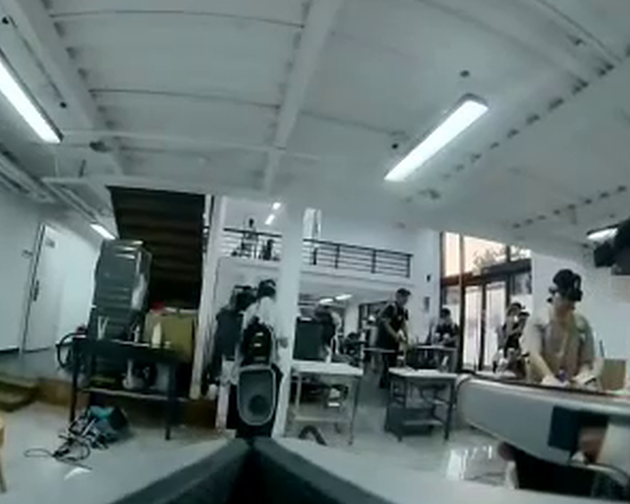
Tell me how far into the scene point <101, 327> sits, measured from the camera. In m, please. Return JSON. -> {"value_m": 2.7}
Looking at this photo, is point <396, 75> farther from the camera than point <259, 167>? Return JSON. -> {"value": false}
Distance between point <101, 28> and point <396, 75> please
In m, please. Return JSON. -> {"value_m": 2.0}
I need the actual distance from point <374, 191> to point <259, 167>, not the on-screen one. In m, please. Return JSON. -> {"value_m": 1.5}
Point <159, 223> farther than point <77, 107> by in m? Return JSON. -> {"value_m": 2.1}
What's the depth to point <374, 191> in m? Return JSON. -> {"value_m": 4.0}
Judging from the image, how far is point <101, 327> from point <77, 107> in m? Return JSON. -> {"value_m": 2.1}
